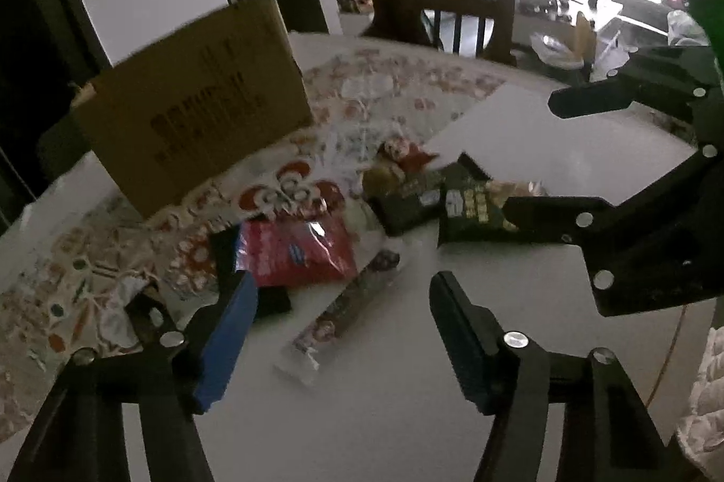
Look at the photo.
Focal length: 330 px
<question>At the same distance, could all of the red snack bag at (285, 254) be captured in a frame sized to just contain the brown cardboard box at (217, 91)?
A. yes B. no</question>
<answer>A</answer>
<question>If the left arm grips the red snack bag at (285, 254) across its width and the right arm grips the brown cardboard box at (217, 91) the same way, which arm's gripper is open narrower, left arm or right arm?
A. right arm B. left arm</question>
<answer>B</answer>
